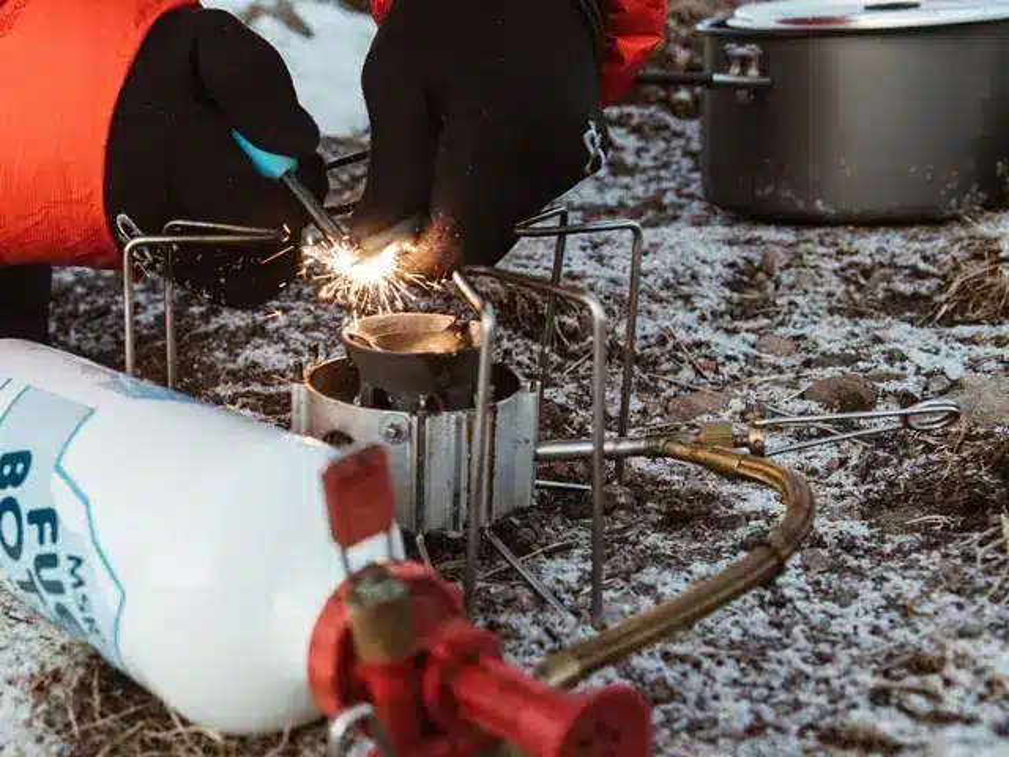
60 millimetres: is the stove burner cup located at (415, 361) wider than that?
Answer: no
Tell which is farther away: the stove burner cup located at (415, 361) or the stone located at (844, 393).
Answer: the stone
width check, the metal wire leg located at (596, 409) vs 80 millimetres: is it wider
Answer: no
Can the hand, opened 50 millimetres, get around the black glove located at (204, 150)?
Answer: no
